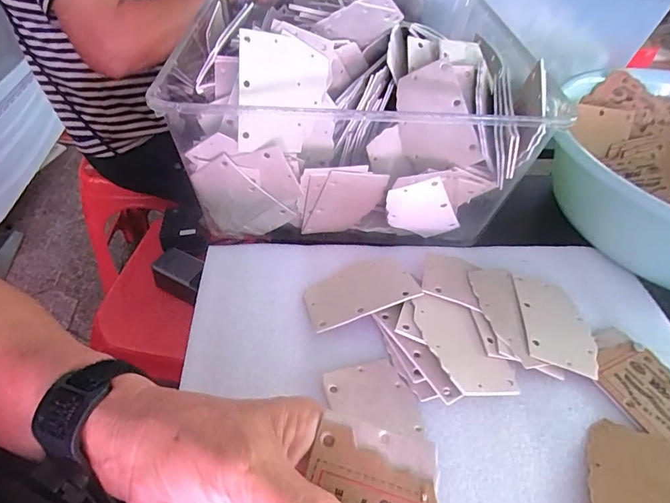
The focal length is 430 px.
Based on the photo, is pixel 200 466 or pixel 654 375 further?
pixel 654 375

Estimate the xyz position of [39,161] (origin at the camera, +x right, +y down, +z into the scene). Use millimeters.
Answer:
(-1122, -340, 1574)

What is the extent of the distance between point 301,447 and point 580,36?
73.2cm

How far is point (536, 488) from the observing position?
267mm

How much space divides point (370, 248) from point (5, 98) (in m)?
1.589

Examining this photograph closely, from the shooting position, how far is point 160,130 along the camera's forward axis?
0.788 metres

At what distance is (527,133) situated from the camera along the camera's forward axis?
316 millimetres

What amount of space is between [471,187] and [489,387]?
15.7 centimetres

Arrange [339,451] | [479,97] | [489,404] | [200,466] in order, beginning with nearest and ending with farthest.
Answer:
[200,466], [339,451], [489,404], [479,97]

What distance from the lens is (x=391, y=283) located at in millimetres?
341

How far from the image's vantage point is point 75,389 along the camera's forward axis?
210mm

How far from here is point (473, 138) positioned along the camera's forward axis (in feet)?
1.118

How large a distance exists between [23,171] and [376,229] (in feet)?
5.259

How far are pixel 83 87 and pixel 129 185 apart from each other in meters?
0.208

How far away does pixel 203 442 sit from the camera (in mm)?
174

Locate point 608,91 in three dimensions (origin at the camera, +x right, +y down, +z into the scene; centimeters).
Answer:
(28.9, -17.0, 47.2)

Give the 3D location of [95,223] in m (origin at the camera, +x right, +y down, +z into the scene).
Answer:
(-0.572, -0.068, 1.002)

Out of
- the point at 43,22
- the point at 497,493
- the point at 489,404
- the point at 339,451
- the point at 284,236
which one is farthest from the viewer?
the point at 43,22

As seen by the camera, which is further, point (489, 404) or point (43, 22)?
point (43, 22)

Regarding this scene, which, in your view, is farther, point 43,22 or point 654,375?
point 43,22

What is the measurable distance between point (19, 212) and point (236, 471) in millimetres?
1705

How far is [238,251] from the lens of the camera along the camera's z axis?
38.1cm

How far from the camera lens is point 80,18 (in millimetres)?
565
